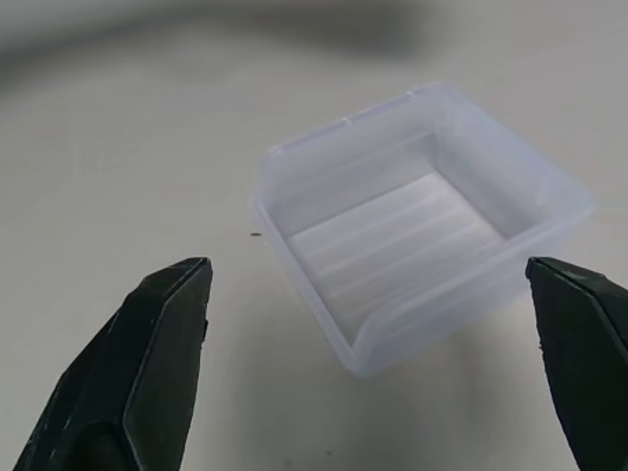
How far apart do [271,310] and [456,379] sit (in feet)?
0.252

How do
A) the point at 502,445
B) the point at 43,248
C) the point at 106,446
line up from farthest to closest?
the point at 43,248 → the point at 502,445 → the point at 106,446

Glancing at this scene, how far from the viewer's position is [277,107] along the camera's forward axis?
0.315 metres

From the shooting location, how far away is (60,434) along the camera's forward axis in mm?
71

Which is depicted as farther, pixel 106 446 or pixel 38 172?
pixel 38 172

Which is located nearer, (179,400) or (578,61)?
(179,400)

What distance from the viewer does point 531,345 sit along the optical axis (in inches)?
7.86

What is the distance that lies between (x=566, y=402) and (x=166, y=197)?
215mm

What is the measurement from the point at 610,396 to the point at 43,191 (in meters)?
0.280

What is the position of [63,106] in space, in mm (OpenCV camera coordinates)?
(-155, -80, 342)

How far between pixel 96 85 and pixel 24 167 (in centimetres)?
8.0

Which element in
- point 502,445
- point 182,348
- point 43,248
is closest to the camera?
point 182,348

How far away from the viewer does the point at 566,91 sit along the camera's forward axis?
290mm

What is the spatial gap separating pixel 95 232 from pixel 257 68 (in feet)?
0.494

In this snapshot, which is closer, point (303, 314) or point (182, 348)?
point (182, 348)

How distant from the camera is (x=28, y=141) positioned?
1.048 feet

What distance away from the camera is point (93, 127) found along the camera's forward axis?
323 millimetres

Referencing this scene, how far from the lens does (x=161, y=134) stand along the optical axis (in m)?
0.310

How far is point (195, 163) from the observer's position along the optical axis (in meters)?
0.289

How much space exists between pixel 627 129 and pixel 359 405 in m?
0.190

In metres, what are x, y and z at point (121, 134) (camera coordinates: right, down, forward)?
(-0.109, -0.058, 0.314)

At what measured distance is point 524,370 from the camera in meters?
0.193

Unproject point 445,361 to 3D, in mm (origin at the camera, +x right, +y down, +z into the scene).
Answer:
(48, 46, 199)
